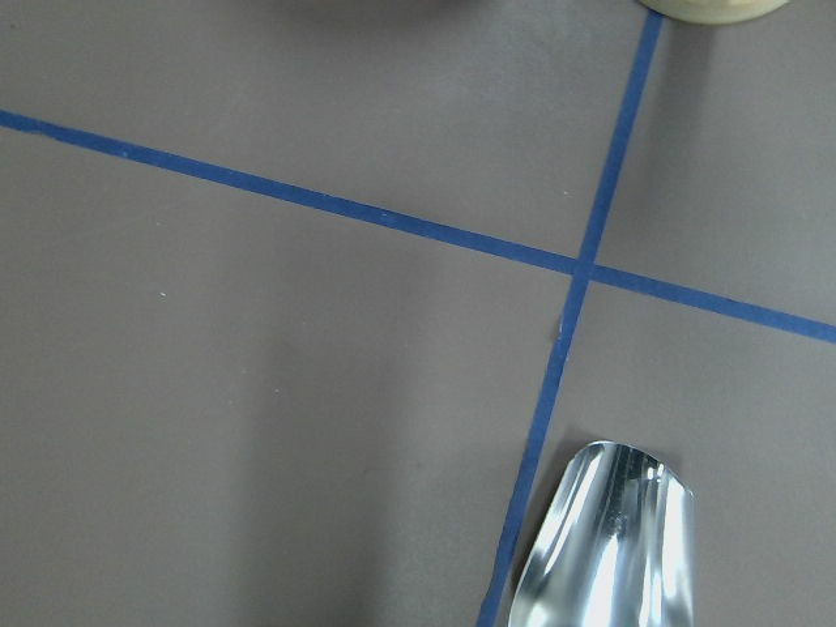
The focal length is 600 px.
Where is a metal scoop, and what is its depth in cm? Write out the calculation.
Location: (610, 562)
Endpoints: (538, 534), (691, 534)
Apparent size = 691 - 538 = 153 px
True size: about 8.6 cm
Depth = focal length * true size / apparent size = 600 * 8.6 / 153 = 33.7 cm
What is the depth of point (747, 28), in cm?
35.0
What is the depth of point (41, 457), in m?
0.371
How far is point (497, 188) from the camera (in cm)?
35.7
